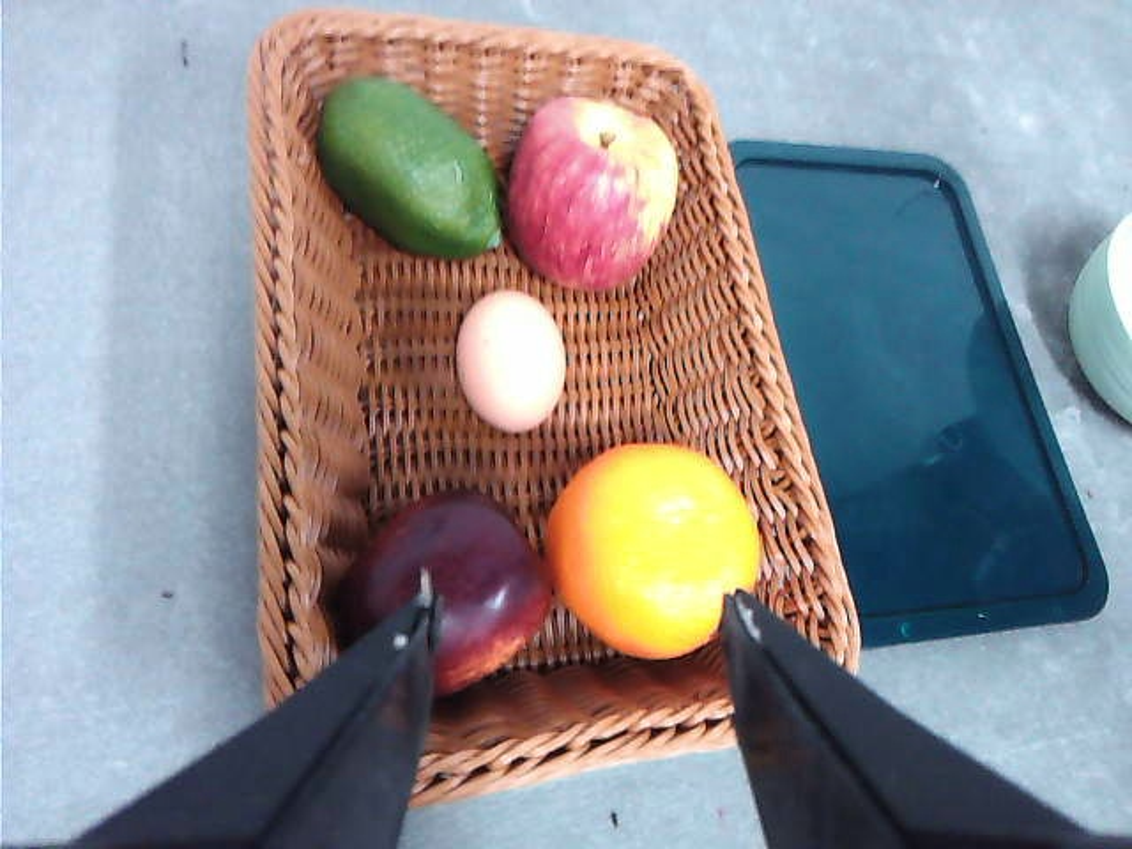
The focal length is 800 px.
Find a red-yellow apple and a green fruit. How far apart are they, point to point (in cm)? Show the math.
Red-yellow apple: pixel (591, 193), depth ≈ 31.4 cm
Green fruit: pixel (402, 167), depth ≈ 31.4 cm
Gap in the image plane ≈ 7.4 cm
Depth gap = 31.4 − 31.4 = 0.0 cm
Distance = √(gap in the image plane² + depth gap²) = √(7.4² + 0.0²) = 7.4 cm
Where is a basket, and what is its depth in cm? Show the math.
Pixel: (367, 423)
Opposite edges: (257, 360), (773, 327)
Size in pixels = √((773 − 257)² + (360 − 327)²) = 517 px
Actual size ≈ 19.6 cm
Depth = focal length × actual size / size in pixels = 800 × 19.6 / 517 = 30.3 cm
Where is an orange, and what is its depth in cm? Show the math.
Pixel: (650, 535)
Opposite edges: (586, 623), (718, 467)
Size in pixels = √((718 − 586)² + (623 − 467)²) = 204 px
Actual size ≈ 7.3 cm
Depth = focal length × actual size / size in pixels = 800 × 7.3 / 204 = 28.6 cm
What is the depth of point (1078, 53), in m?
0.585
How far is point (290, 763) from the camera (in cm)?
8.0
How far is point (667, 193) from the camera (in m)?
0.330
